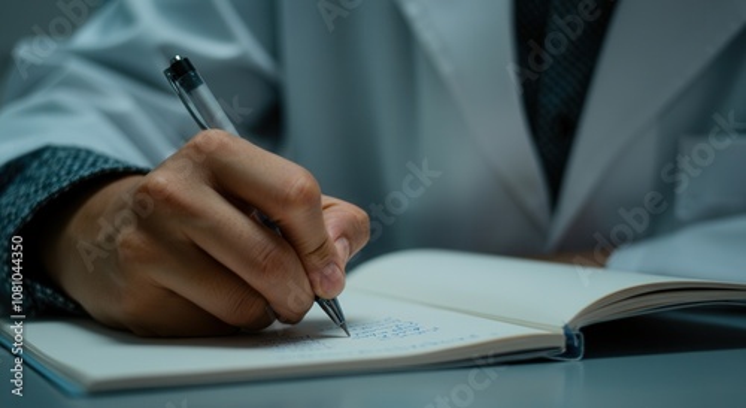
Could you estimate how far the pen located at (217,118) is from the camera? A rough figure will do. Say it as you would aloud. Fifty-six centimetres
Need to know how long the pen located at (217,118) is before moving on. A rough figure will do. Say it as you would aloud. Thirteen centimetres
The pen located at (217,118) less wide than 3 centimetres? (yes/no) Yes
